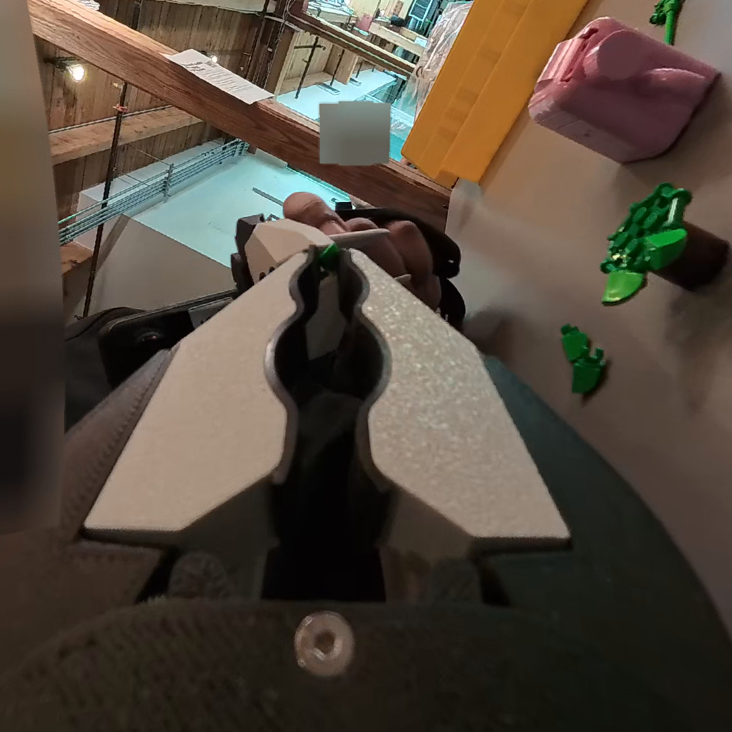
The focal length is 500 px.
Which is nearer to us in this shot, the spot at pixel (401, 261) or the spot at pixel (139, 413)? Reply in plain English.

Closer: the spot at pixel (139, 413)

Please report how much more distance separates the camera from the spot at pixel (386, 594) than from the spot at pixel (96, 510). Reply in plain English.

Roughly 20.1 centimetres.

Could you estimate how far the spot at pixel (340, 441) is from the camera? Reply in plain English.

Roughly 31.5 centimetres from the viewpoint.

Give me the depth of the spot at pixel (482, 537). Reply in plain English.

Close to 6.9 centimetres.

Need depth of the spot at pixel (406, 306) from the camera. Reply in plain English.

About 10.8 centimetres.

I'm wondering how far the spot at pixel (96, 510) is from the spot at pixel (340, 441). Reply in plain English.

My estimate is 25.0 centimetres.

